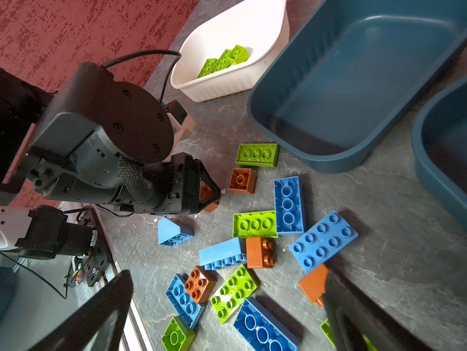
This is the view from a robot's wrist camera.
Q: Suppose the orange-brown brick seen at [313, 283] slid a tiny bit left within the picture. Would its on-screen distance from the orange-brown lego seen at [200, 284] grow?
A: no
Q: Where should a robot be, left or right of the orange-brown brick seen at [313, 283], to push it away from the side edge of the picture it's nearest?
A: right
